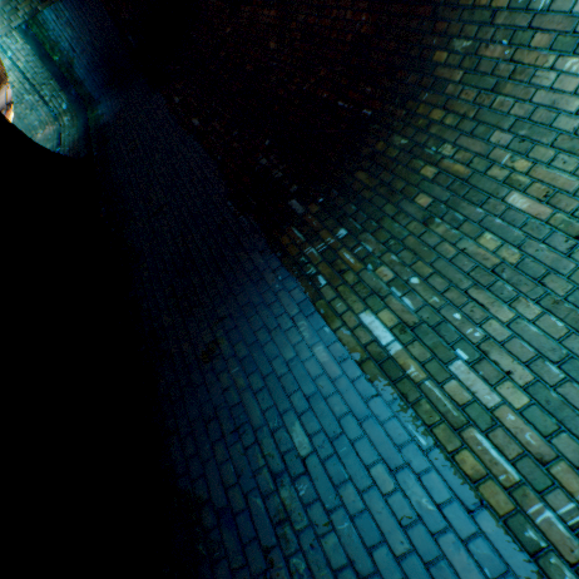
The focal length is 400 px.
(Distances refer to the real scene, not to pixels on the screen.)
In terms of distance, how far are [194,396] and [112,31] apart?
33.8 ft

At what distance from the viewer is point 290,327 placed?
9.13 ft

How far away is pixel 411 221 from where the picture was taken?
2888mm

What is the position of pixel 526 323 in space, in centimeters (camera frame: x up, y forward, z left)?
(-18, 210, -121)

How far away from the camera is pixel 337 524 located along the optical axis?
6.10ft

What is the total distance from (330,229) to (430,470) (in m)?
1.96

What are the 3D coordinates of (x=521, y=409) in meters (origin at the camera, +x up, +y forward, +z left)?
(-0.56, 1.88, -1.08)

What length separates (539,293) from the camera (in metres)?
2.15

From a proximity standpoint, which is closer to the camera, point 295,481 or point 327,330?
point 295,481

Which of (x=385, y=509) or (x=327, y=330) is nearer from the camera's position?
(x=385, y=509)

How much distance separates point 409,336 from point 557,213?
3.36 feet

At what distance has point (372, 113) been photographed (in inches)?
146

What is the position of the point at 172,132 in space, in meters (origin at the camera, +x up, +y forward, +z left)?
(2.43, 6.33, 1.84)

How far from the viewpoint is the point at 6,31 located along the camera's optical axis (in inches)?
347

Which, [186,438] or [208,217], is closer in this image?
[186,438]

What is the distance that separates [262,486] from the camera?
211cm

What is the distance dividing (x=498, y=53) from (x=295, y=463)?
2.93 metres

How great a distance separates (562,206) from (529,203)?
0.17m

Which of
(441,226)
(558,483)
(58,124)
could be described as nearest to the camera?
(558,483)

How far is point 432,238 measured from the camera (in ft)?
8.89

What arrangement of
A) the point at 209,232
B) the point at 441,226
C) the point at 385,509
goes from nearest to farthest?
the point at 385,509 < the point at 441,226 < the point at 209,232

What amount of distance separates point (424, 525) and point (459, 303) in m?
1.20

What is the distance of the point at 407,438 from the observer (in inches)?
78.8
